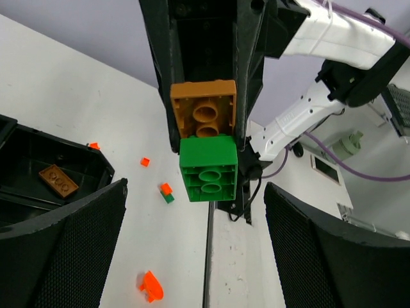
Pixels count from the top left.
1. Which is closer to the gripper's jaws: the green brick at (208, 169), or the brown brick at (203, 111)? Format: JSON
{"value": "green brick"}
